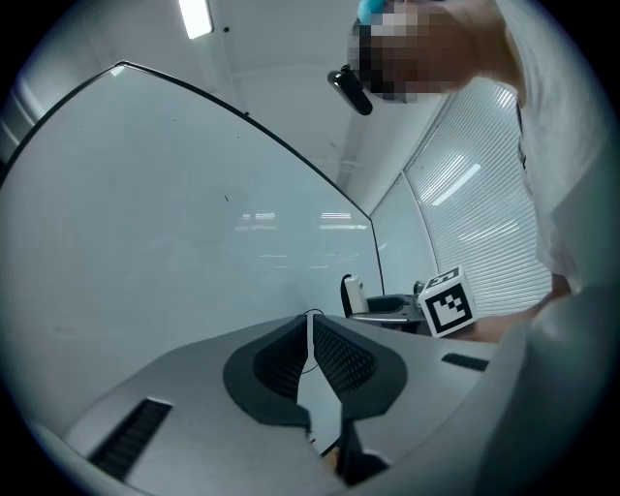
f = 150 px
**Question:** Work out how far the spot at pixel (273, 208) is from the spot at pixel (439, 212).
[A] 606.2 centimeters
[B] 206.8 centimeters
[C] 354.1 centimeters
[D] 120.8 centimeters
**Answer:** D

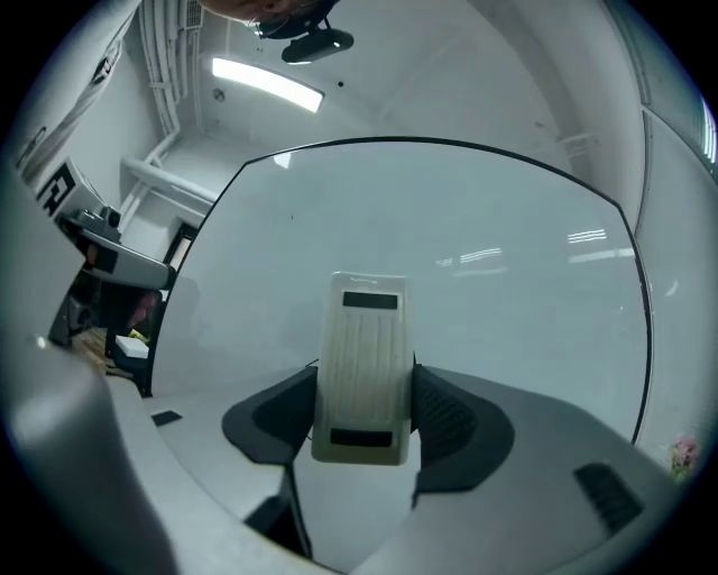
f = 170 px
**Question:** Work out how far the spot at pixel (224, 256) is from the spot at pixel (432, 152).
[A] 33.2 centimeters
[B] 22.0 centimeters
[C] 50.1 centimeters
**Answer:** C

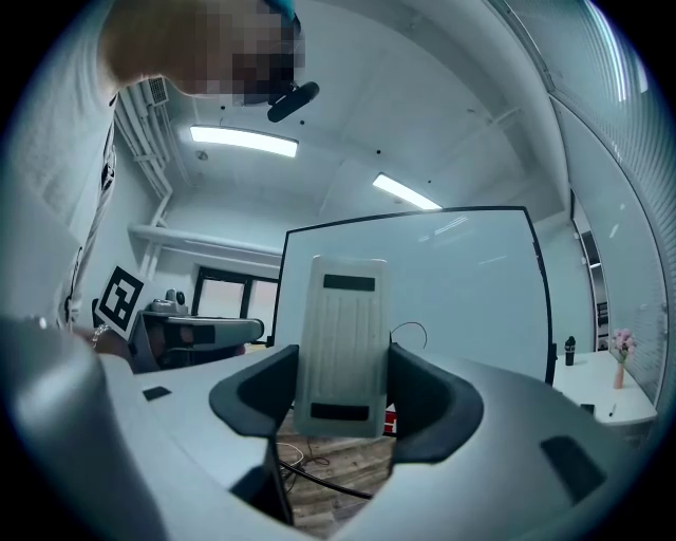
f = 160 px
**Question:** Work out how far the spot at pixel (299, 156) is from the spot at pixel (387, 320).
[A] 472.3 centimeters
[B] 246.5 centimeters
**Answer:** B

